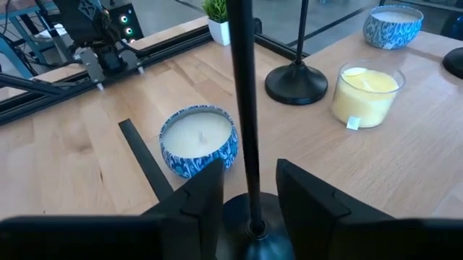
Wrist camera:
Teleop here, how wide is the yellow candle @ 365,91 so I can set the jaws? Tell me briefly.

The physical width of the yellow candle @ 365,91 comes out to 4.7 cm.

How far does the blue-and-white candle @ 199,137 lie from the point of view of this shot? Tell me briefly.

Measured from the camera, the blue-and-white candle @ 199,137 is 18.2 cm away.

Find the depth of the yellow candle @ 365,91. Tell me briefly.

From the viewpoint of this photo, the yellow candle @ 365,91 is 18.8 cm away.

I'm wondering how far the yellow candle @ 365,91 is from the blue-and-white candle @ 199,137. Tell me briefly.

The estimated distance from the yellow candle @ 365,91 to the blue-and-white candle @ 199,137 is 13.8 cm.

